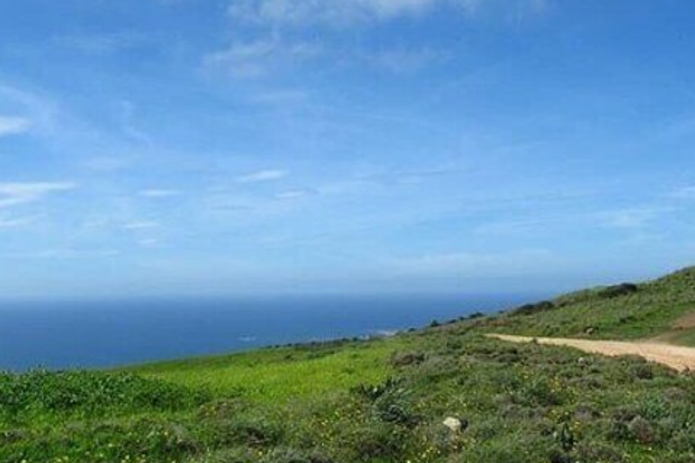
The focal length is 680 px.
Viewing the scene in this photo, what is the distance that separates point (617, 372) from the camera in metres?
27.6

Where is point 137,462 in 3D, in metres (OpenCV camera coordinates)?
(-4.20, 4.64, 13.70)

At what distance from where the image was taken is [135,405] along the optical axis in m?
20.6

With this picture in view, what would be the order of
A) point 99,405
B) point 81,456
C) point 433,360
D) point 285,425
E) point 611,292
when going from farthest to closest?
point 611,292
point 433,360
point 99,405
point 285,425
point 81,456

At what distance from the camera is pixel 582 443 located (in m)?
15.8

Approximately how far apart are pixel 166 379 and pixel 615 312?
1491 inches

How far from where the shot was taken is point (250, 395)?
76.5 feet

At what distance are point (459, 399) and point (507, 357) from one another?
11289mm

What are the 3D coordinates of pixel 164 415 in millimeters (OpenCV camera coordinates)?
(-4860, 4936, 18233)

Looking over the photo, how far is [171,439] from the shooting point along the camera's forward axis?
14947 millimetres

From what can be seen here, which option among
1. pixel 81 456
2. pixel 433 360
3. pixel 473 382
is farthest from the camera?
pixel 433 360

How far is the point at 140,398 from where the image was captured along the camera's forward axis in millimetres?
21170

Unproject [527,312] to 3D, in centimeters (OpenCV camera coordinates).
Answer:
(1805, 824, 6784)

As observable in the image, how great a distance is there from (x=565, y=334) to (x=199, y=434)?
37275mm

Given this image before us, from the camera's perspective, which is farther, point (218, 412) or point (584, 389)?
point (584, 389)

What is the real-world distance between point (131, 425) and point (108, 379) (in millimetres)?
7742

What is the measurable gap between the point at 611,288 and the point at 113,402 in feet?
194

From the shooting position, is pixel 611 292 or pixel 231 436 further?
pixel 611 292

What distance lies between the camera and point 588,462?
48.7 ft

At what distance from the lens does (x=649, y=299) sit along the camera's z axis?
193 feet

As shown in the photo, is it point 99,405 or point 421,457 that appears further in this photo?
point 99,405

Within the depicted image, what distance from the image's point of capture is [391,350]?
38.0 metres

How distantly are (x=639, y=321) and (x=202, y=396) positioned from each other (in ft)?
122
